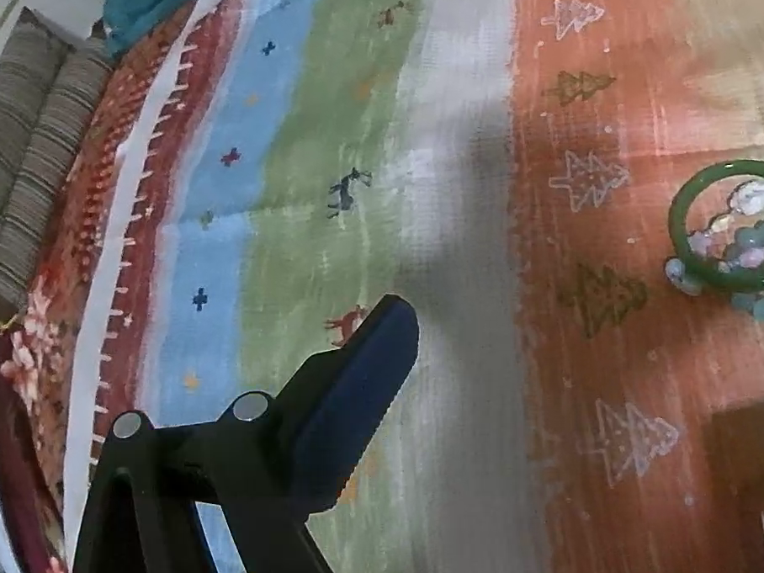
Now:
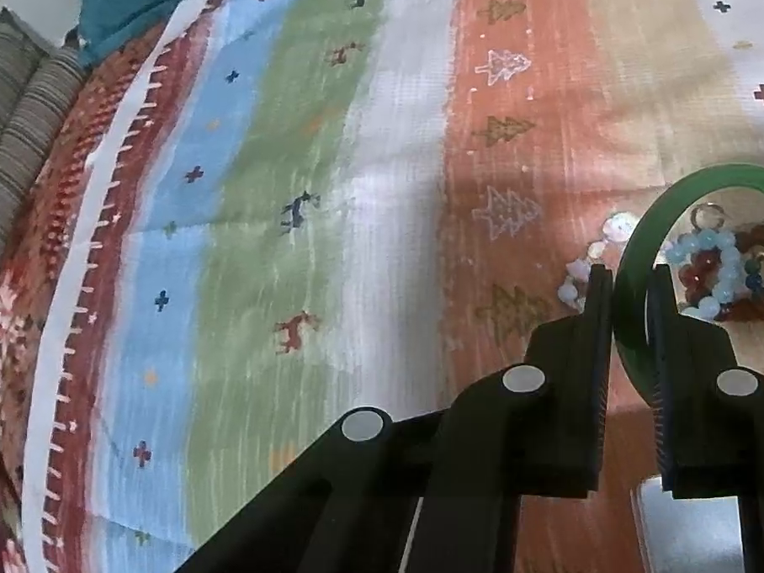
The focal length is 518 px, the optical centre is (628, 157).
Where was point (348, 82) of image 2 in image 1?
[398, 44]
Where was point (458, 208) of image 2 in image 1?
[532, 177]
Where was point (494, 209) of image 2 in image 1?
[574, 176]
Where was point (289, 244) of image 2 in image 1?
[339, 228]
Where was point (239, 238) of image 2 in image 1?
[283, 224]
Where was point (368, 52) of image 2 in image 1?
[419, 11]
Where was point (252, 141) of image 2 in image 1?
[294, 116]
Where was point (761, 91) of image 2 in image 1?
out of view
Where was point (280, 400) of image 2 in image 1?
hidden
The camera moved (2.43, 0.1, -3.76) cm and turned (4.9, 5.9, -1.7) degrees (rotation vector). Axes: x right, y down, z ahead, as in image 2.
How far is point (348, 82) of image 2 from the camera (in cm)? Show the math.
Match in image 1: (398, 44)
Lens distortion: too large to triangulate
Depth ~ 36.5 cm
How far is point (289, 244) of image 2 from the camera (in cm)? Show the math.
Match in image 1: (339, 228)
Lens distortion: too large to triangulate
Depth ~ 27.7 cm
